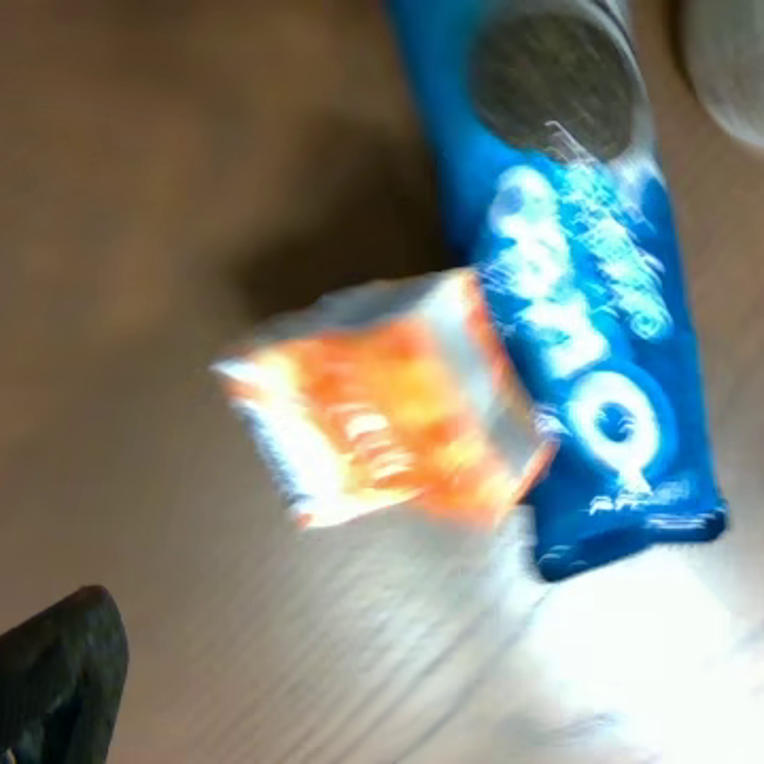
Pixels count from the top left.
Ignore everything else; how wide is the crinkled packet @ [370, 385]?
68 mm.
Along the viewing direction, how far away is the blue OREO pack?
168 mm.
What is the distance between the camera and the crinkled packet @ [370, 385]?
172 mm.
